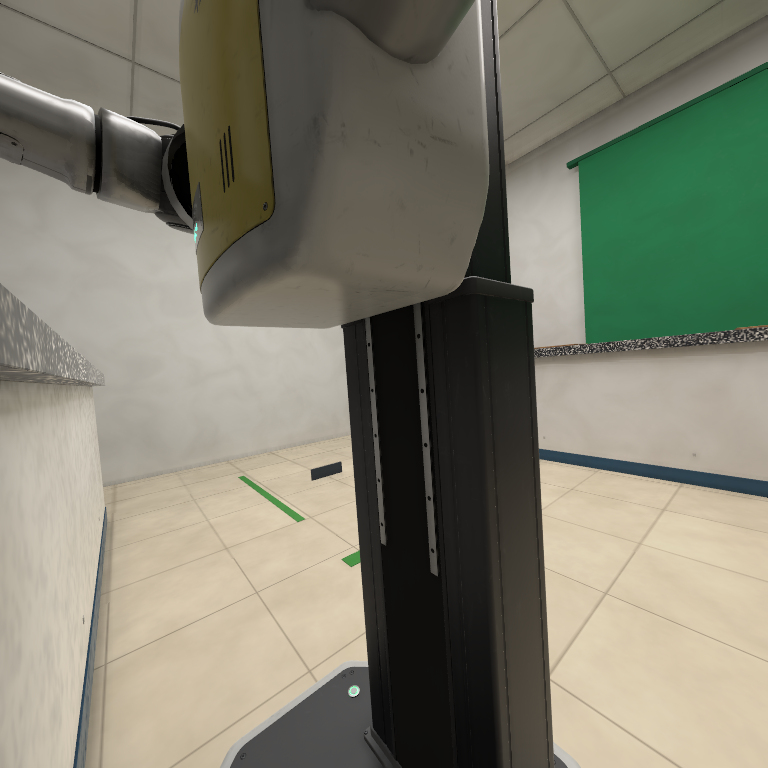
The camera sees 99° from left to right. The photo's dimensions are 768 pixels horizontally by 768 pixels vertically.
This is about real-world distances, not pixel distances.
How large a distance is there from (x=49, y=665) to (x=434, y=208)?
2.989 ft

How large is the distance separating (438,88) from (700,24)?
3.804m

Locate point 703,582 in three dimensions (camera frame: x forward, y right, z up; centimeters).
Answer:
(115.1, 113.5, -70.5)

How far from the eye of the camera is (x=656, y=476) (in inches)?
83.44

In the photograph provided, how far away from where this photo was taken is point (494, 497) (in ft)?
1.042

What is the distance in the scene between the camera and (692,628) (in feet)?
3.162

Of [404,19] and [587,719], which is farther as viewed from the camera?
[587,719]

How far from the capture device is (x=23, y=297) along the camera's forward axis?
2470 mm

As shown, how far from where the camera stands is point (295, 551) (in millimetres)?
1536

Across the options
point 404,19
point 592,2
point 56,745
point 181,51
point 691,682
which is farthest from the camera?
point 592,2

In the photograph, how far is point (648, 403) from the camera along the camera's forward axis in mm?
2126

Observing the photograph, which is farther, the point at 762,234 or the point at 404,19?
the point at 762,234

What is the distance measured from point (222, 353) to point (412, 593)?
3452 millimetres

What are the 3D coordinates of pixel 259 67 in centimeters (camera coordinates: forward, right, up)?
(18.7, -7.2, 18.3)

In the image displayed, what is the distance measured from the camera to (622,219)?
2851mm

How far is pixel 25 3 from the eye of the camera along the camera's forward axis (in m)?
1.888

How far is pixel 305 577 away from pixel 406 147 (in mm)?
1512

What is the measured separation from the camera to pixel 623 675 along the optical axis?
837 millimetres

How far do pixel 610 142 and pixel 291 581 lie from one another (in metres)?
4.086

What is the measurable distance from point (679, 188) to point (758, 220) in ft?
1.878

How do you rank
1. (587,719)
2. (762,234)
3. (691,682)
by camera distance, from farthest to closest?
(762,234) → (691,682) → (587,719)

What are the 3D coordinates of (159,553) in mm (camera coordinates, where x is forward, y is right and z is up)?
(1601, -1110, -838)

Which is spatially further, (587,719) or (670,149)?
(670,149)
